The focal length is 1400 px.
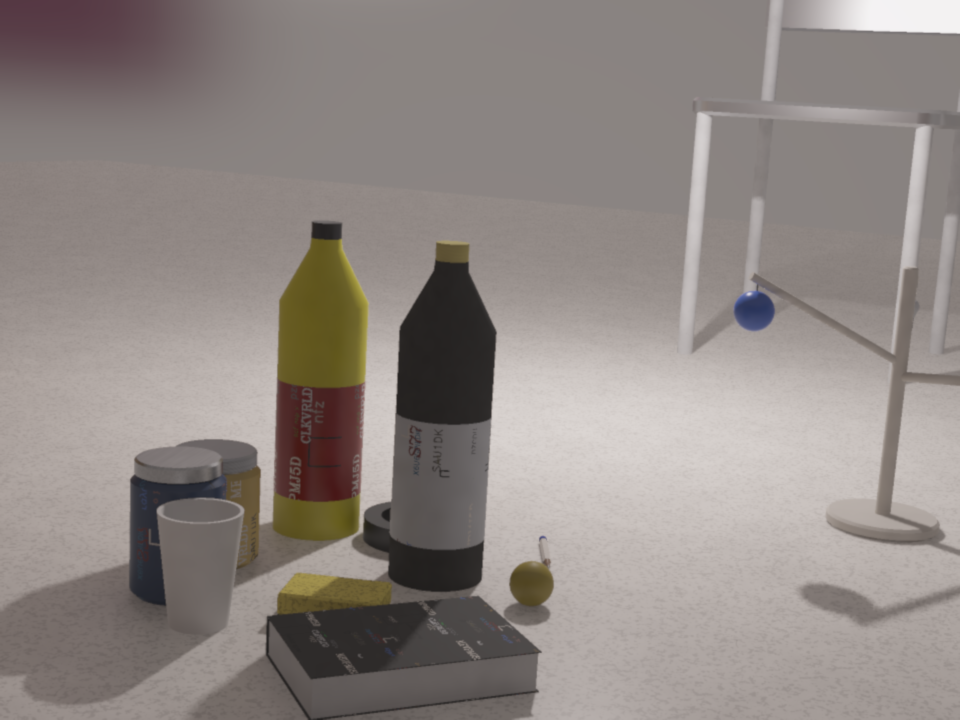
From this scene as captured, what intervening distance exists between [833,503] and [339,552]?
0.576m

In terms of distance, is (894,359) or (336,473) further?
(894,359)

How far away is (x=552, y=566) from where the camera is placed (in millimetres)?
1344

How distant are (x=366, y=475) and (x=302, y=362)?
30.7 centimetres

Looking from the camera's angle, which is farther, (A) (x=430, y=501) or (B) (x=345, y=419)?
(B) (x=345, y=419)

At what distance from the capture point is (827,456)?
72.44 inches

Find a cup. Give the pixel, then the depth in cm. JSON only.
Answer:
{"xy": [199, 561], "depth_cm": 111.1}

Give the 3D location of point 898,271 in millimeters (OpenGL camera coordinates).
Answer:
(1239, 262, -4130)

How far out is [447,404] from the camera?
4.017 feet

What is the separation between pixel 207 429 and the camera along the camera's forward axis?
5.883 feet

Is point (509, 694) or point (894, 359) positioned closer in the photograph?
point (509, 694)

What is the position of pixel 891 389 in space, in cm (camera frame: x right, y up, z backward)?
(44.5, -3.2, -150.8)

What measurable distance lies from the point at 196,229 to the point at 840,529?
2.984 meters

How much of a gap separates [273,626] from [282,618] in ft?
0.033

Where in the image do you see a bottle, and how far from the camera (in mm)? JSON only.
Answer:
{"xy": [320, 394], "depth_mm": 1351}

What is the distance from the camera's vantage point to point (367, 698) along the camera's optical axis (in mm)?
1003

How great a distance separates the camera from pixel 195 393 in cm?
199.4

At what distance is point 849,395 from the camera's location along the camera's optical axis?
7.385 ft

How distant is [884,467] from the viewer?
1522 mm
